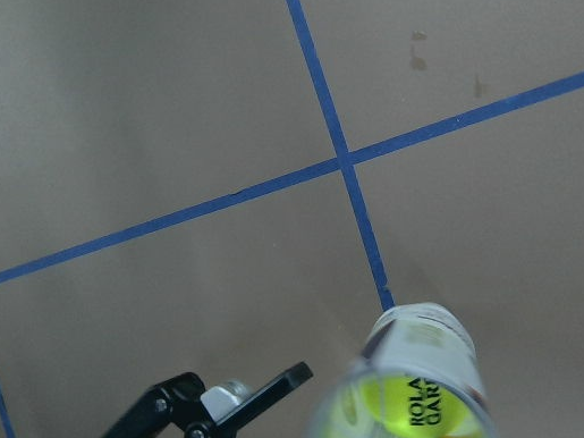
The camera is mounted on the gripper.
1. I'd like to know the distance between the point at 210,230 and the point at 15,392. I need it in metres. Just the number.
0.270
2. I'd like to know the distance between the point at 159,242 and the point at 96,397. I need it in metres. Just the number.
0.164
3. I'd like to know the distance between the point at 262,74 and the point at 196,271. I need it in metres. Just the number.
0.174
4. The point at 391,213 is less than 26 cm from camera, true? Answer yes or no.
No.
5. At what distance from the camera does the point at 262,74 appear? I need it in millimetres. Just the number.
425
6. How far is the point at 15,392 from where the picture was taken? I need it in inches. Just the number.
20.3
